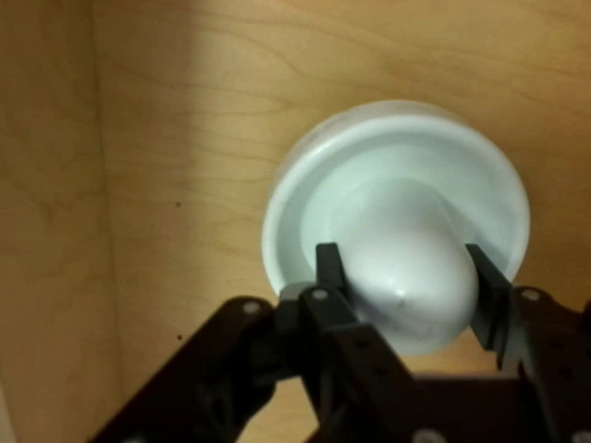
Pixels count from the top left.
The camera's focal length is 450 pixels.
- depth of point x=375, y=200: 16.1 cm
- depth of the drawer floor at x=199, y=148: 20.8 cm
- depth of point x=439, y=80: 19.3 cm
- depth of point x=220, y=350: 10.1 cm
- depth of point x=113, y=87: 19.5 cm
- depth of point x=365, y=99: 19.7 cm
